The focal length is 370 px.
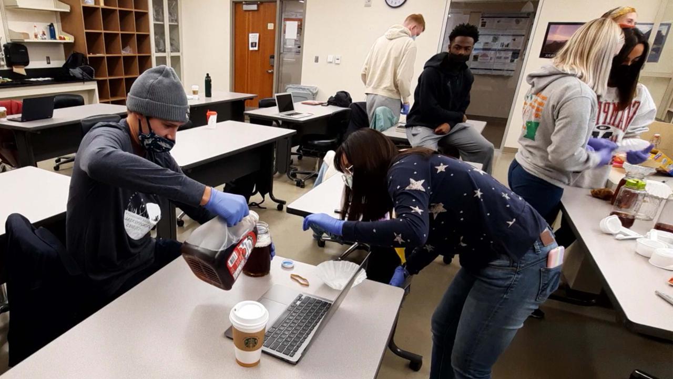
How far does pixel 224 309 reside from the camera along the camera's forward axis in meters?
1.00

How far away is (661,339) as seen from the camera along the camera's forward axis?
6.99ft

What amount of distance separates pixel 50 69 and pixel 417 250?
20.7 ft

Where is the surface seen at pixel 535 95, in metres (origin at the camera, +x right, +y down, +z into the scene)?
(0.90, -0.42, 1.68)

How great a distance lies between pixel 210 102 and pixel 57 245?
3456mm

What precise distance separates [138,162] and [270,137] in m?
1.95

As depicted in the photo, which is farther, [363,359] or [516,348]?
[516,348]

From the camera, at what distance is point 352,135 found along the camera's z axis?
1167 millimetres

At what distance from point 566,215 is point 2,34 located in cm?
650

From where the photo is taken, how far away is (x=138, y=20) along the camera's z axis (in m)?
6.37

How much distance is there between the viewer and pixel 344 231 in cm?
115

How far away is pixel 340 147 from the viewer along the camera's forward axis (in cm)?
119

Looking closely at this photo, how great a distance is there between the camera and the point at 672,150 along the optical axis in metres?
2.75

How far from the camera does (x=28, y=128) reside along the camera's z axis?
2.61m

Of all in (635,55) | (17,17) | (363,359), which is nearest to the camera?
(363,359)

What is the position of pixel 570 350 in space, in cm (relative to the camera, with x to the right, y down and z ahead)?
(124, 86, 198)

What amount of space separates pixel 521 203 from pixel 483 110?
6.23 m

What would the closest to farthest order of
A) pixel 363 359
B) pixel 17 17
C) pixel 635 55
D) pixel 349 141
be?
1. pixel 363 359
2. pixel 349 141
3. pixel 635 55
4. pixel 17 17

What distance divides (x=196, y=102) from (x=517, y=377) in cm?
393

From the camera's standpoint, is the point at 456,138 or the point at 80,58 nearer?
the point at 456,138

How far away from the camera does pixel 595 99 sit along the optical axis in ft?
4.95

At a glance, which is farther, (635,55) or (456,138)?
(456,138)

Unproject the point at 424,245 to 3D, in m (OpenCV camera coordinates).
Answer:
(0.30, 0.19, 1.25)
